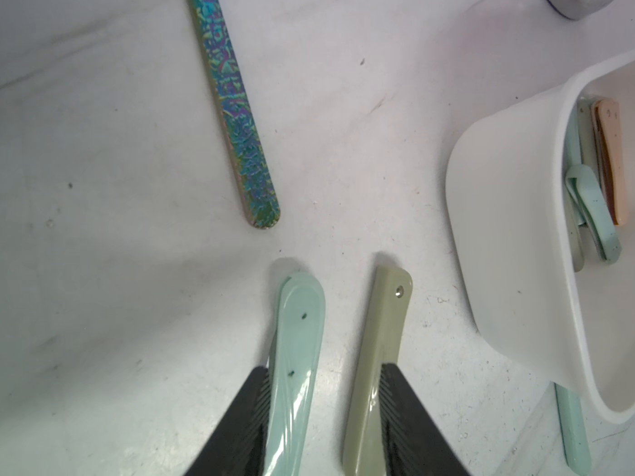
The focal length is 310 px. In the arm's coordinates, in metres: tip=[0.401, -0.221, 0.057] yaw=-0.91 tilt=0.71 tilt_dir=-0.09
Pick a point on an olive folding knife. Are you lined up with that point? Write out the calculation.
Olive folding knife: at (378, 345)
Going straight down, the gripper lands at: (313, 378)
Error right in the picture ≈ 0.052 m
Error up in the picture ≈ -0.011 m, ignoring height (the point only appears above the landing spot because of the viewpoint)
Picture right, in the arm's axes = (cos(yaw), sin(yaw)) = (cos(-0.91), sin(-0.91)) = (0.614, -0.790)
Picture up, in the arm's axes = (-sin(yaw), cos(yaw)) = (0.790, 0.614)
Move = error right × picture right + error up × picture up = 0.052 × (0.614, -0.790) + (-0.011) × (0.790, 0.614) = (0.023, -0.048) m
Target = tip + move = (0.401, -0.221) + (0.023, -0.048) = (0.424, -0.269) m
Distance to move = √(0.023² + (-0.048)²) = 0.053 m
Lined up (within 0.02 m)? 0.053 ≥ 0.02, so no
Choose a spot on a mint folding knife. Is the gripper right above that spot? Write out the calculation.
Mint folding knife: at (298, 345)
Going straight down, the gripper lands at: (313, 378)
Error right in the picture ≈ 0.013 m, ignoring height (the point only appears left of the landing spot because of the viewpoint)
Error up in the picture ≈ -0.006 m, ignoring height (the point only appears above the landing spot because of the viewpoint)
Picture right, in the arm's axes = (cos(yaw), sin(yaw)) = (cos(-0.91), sin(-0.91)) = (0.614, -0.790)
Picture up, in the arm's axes = (-sin(yaw), cos(yaw)) = (0.790, 0.614)
Move = error right × picture right + error up × picture up = 0.013 × (0.614, -0.790) + (-0.006) × (0.790, 0.614) = (0.003, -0.014) m
Target = tip + move = (0.401, -0.221) + (0.003, -0.014) = (0.404, -0.235) m
Distance to move = √(0.003² + (-0.014)²) = 0.014 m
Lined up (within 0.02 m)? 0.014 < 0.02, so yes
